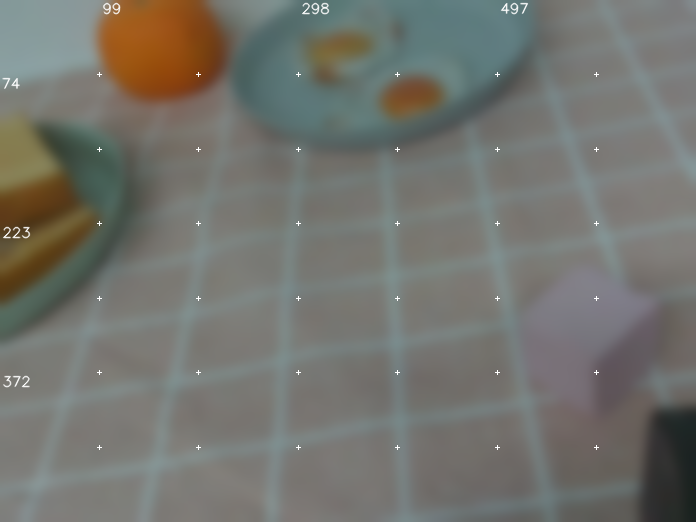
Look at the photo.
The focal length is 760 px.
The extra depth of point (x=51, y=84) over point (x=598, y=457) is 32.4 cm.
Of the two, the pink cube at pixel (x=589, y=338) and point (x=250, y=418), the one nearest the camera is the pink cube at pixel (x=589, y=338).
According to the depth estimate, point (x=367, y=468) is 27.2 cm from the camera.
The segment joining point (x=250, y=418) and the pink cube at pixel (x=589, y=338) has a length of 13.7 cm.
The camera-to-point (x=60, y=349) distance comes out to 36.2 cm.
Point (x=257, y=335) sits 33.5 cm from the camera.
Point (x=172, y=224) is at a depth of 41.0 cm.
